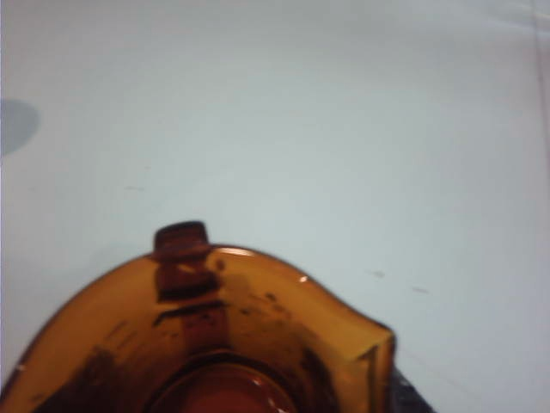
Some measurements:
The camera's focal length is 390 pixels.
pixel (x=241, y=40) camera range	24.4 centimeters.
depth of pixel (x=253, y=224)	15.7 centimeters.
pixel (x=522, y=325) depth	13.5 centimeters.
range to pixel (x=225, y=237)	15.2 centimeters.
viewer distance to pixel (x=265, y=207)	16.2 centimeters.
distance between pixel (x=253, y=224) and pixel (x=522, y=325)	10.2 centimeters.
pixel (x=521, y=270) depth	14.8 centimeters.
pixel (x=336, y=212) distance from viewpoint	16.2 centimeters.
